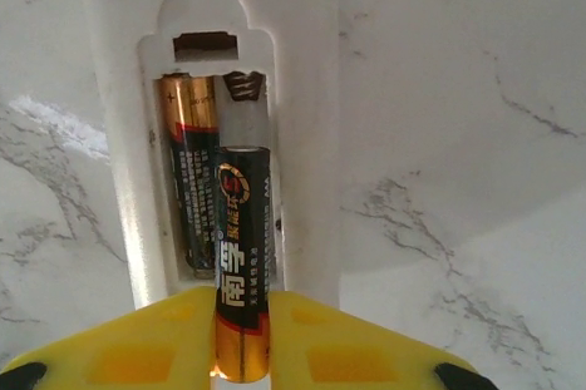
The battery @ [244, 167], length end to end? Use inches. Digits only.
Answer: 1.6
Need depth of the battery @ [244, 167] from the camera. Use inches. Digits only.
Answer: 3.3
